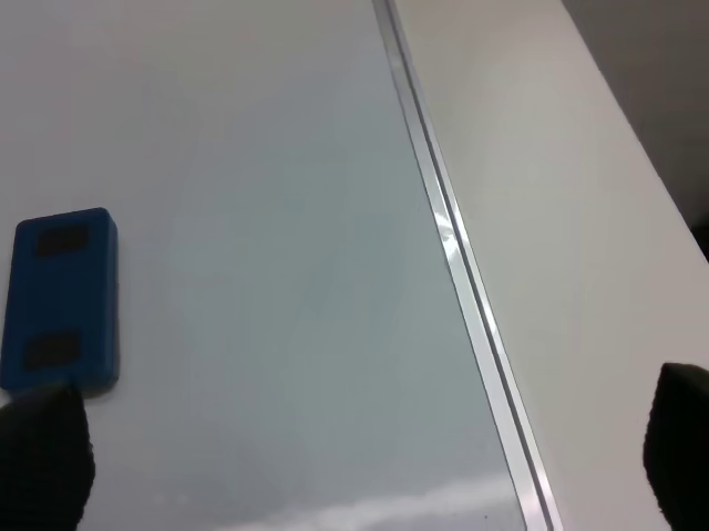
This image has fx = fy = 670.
Q1. depth of pixel <634, 311>
Report lengths in inches. A rough figure will do. Reply in plain English.
A1. It's 15 inches away.

Q2. how far apart pixel <286, 375> and pixel <243, 258>
Report lengths in inches. A rough figure will do. Reply in plain English.
A2. 4 inches or so.

Q3. Report the point-to-point distance between pixel <338, 155> and pixel <634, 311>. Report lengths in inches. A rough figure will do. Reply in plain English.
A3. ~9 inches

Q4. How far away does pixel <243, 258> sit from the point where this was shot in inches? A rough figure will do. Reply in plain English.
A4. Roughly 17 inches from the viewpoint.

Q5. Tell me how far into the scene pixel <531, 413> sits, measured from the camera. Report lengths in inches. A rough figure will do. Reply in plain English.
A5. The camera is 14 inches from pixel <531, 413>.

Q6. camera to pixel <640, 215> longer than camera to pixel <286, 375>? Reply YES or NO.
A6. YES

